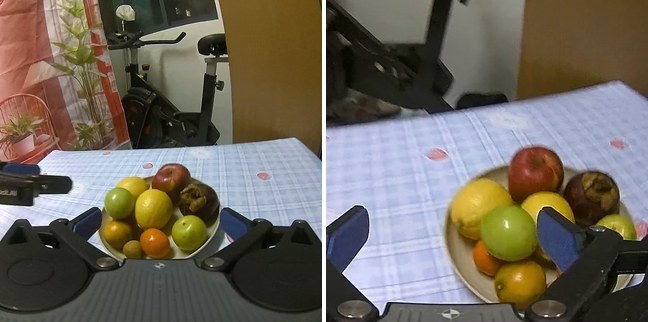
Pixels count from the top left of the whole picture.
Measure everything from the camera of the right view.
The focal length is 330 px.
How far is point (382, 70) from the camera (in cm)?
111.8
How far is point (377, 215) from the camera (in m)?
0.324
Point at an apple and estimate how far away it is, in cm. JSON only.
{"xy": [536, 173], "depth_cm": 28.9}
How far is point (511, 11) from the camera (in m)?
1.191
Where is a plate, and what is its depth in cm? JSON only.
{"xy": [458, 255], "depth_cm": 28.1}
